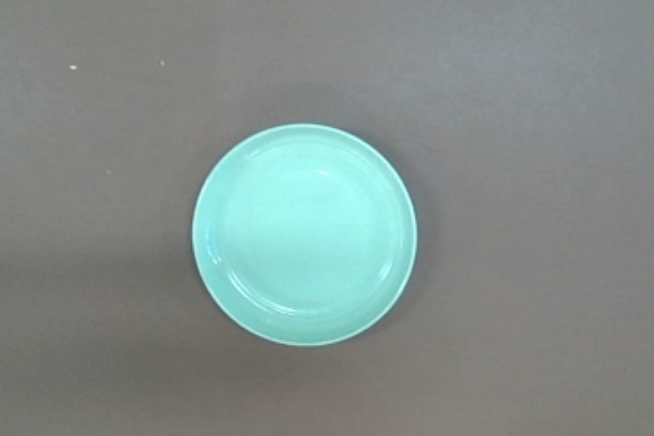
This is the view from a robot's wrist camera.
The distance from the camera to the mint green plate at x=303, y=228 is 0.629 m.
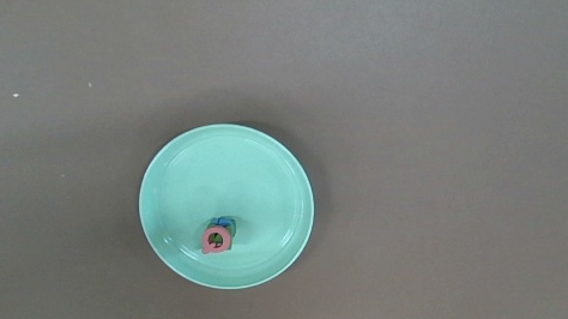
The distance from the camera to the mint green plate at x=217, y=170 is 0.536 m.
